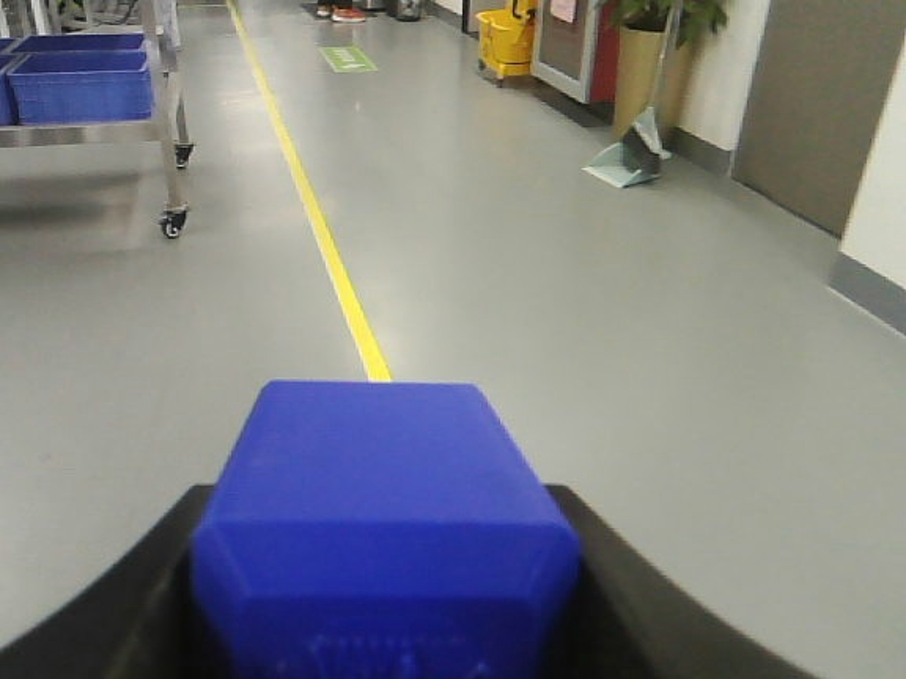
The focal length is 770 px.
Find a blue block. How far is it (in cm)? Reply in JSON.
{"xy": [383, 541], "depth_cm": 8.9}
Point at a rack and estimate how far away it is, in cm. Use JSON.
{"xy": [167, 126], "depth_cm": 249.4}
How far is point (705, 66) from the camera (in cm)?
318.5
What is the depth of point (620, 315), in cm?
219.5
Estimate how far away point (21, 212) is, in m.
2.80
